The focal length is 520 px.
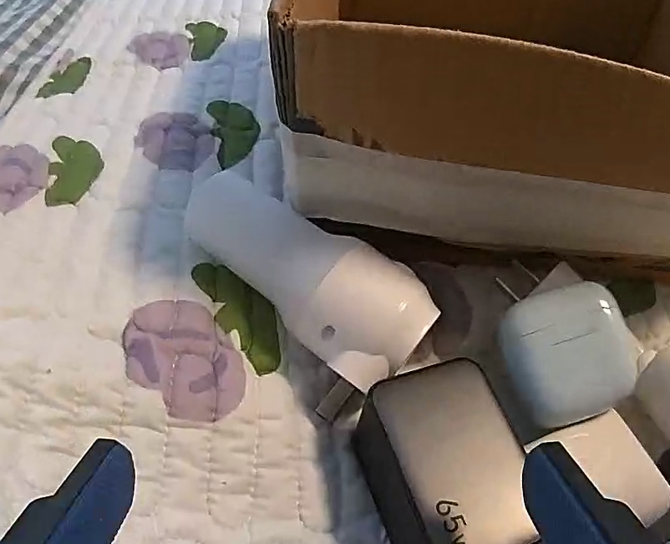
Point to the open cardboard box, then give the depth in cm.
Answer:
[514,124], 13.9 cm

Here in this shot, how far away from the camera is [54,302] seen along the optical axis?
0.507 ft

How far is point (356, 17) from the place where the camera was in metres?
0.296

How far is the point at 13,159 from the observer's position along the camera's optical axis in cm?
19.2

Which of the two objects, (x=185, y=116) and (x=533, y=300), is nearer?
(x=533, y=300)

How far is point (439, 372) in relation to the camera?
158 millimetres

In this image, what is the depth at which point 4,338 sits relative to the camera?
5.32 inches

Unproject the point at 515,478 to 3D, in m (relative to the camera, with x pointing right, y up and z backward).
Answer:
(0.053, -0.060, -0.136)

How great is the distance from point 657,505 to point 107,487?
166 mm

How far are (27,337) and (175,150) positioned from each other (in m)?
0.120

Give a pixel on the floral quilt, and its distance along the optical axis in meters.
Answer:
(12, 317), 0.141 meters

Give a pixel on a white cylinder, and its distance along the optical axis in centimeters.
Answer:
(306,276), 17.0 centimeters

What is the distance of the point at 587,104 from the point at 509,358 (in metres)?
0.090

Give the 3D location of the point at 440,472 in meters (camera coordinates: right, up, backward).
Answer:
(0.030, -0.056, -0.135)

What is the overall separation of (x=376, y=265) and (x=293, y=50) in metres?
0.076

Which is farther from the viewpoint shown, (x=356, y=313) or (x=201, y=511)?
(x=356, y=313)

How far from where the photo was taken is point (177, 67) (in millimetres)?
275

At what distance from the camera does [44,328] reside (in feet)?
0.477

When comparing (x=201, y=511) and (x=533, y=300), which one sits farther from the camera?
(x=533, y=300)

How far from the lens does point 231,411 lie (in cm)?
15.9
